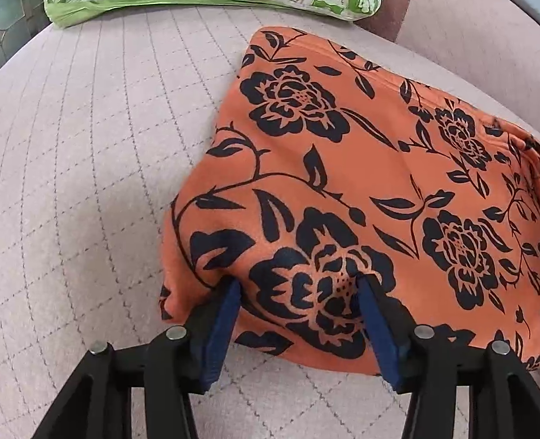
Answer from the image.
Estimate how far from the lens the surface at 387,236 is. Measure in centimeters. Approximately 13.3cm.
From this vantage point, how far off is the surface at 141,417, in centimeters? Depth: 10.0cm.
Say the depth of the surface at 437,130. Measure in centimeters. Around 19.8cm.
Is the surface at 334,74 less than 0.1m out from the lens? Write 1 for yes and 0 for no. 0
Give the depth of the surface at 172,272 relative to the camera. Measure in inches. Its depth is about 4.3in.
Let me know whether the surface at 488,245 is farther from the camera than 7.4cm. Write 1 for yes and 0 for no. 1
